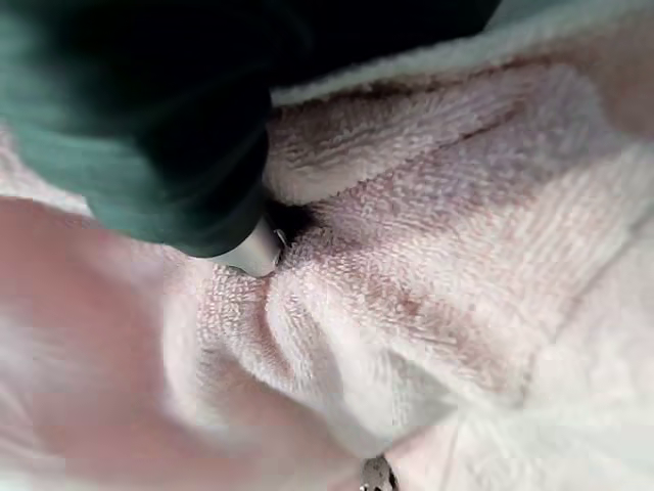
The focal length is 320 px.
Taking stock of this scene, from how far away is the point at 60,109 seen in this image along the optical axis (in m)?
0.054

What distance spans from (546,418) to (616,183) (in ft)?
0.248

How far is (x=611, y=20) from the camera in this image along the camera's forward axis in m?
0.085

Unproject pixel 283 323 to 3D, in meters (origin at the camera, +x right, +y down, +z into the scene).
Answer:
(-0.008, 0.019, 0.096)

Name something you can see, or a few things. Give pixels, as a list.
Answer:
- silver digit (255, 252)

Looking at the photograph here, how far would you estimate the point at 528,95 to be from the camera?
0.089 m

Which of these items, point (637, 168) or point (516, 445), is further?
point (516, 445)

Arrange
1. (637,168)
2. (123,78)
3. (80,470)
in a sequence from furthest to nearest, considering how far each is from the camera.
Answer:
1. (80,470)
2. (637,168)
3. (123,78)

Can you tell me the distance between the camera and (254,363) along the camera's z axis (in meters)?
0.102

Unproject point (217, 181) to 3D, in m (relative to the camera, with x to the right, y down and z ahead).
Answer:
(-0.023, -0.019, 0.077)

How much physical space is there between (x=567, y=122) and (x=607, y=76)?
0.021 meters

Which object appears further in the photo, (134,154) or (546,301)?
(546,301)

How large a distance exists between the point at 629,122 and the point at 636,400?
7.7 cm

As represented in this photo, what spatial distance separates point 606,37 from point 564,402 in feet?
0.350

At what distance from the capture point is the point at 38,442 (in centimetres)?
14.3

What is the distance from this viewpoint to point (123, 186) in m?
0.069

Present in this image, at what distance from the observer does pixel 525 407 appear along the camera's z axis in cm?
10.4

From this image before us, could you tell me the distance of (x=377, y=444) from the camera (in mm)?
120
